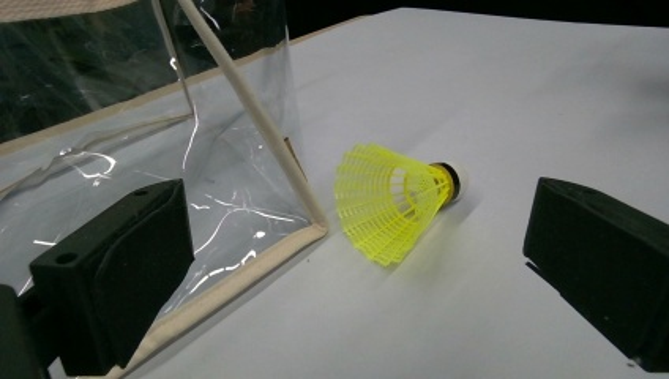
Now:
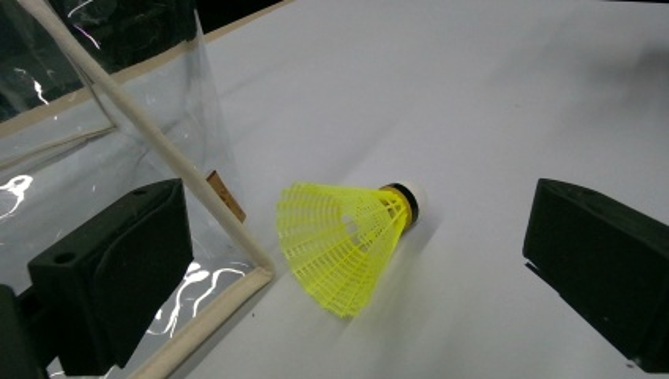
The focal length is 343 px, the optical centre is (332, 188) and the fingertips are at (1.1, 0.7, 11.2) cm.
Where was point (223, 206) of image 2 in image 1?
[293, 162]
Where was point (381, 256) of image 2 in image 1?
[425, 217]
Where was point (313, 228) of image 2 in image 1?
[365, 195]
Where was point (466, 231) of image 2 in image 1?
[503, 211]
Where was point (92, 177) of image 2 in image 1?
[173, 151]
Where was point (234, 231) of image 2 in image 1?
[300, 186]
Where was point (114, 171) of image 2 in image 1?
[192, 147]
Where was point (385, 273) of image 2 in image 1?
[425, 239]
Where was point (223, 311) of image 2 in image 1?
[278, 257]
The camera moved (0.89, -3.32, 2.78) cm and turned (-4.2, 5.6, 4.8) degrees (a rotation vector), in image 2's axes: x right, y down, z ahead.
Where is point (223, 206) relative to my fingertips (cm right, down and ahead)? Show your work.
Match in image 1: (293, 162)
Lens distortion: small
Without the rotation = (293, 162) rotated by (4.2, -5.6, -4.8) degrees = (255, 141)
Parallax in y = 141 − 206 = -65 px
Pixels from centre = 141 − 188 = -47 px
Depth = (focal length × move down − pixels from centre × move ahead) ÷ parallax = (343 × (-3.32) − (-47) × 2.78) ÷ (-65) = (-1138.76 − (-130.66)) ÷ (-65) = -1008.1 ÷ (-65) = 15.5 cm
Right of the camera = (x − centre x) × depth ÷ focal length = (223 − 332) × 15.5 ÷ 343 = -4.9 cm
Down from the camera = (y − centre y) × depth ÷ focal length = (206 − 188) × 15.5 ÷ 343 = 0.8 cm
From the fingertips = (right, down, depth) − fingertips = (-4.9, 0.8, 15.5) − (1.1, 0.7, 11.2) = (-6.0, 0.1, 4.3) cm
Would closing now pinch that exact spot? no
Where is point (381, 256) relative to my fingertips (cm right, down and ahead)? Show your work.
Match in image 1: (425, 217)
Lens distortion: small
Without the rotation = (425, 217) rotated by (4.2, -5.6, -4.8) degrees = (391, 185)
Parallax in y = 185 − 256 = -71 px
Pixels from centre = 185 − 188 = -3 px
Depth = (focal length × move down − pixels from centre × move ahead) ÷ parallax = (343 × (-3.32) − (-3) × 2.78) ÷ (-71) = (-1138.76 − (-8.34)) ÷ (-71) = -1130.42 ÷ (-71) = 15.9 cm
Right of the camera = (x − centre x) × depth ÷ focal length = (381 − 332) × 15.9 ÷ 343 = 2.3 cm
Down from the camera = (y − centre y) × depth ÷ focal length = (256 − 188) × 15.9 ÷ 343 = 3.2 cm
From the fingertips = (right, down, depth) − fingertips = (2.3, 3.2, 15.9) − (1.1, 0.7, 11.2) = (1.2, 2.5, 4.7) cm
Would closing now pinch that exact spot? no
